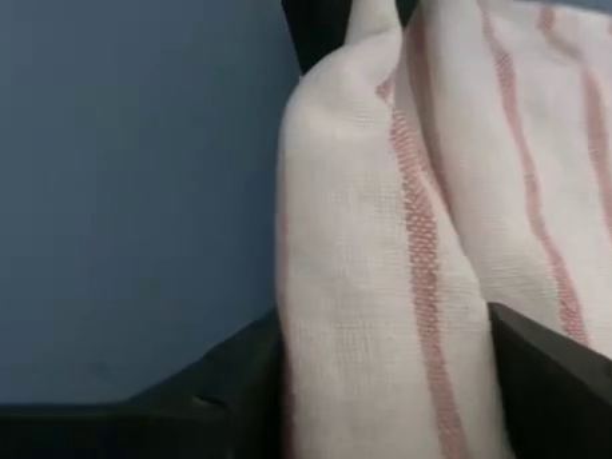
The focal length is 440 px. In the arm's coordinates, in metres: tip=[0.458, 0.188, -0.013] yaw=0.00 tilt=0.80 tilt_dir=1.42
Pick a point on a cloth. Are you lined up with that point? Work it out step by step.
Cloth: at (532, 144)
Going straight down, the gripper lands at: (396, 315)
Offset right in the image ~ 0.052 m
Offset up in the image ~ 0.063 m
Image right, in the arm's axes = (cos(yaw), sin(yaw)) = (cos(0.00), sin(0.00)) = (1.000, 0.000)
Image up, in the arm's axes = (-sin(yaw), cos(yaw)) = (0.000, 1.000)
Move = offset right * image right + offset up * image up = 0.052 * (1.000, 0.000) + 0.063 * (0.000, 1.000) = (0.052, 0.063) m
New position = tip + move = (0.458, 0.188) + (0.052, 0.063) = (0.510, 0.251) m
Distance to move = sqrt(0.052**2 + 0.063**2) = 0.082 m
Lined up (within 0.02 m)? 0.082 >= 0.02, so no
